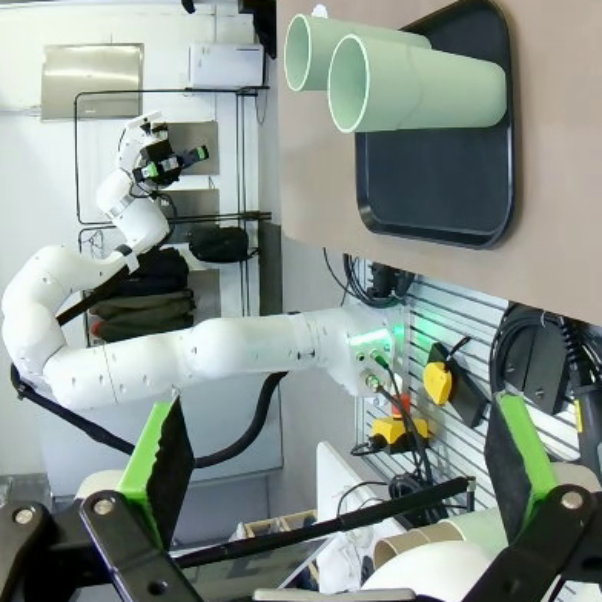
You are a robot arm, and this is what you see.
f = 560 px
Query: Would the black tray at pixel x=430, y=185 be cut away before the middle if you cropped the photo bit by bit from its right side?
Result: Yes
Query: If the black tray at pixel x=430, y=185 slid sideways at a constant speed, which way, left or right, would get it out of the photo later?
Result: Left
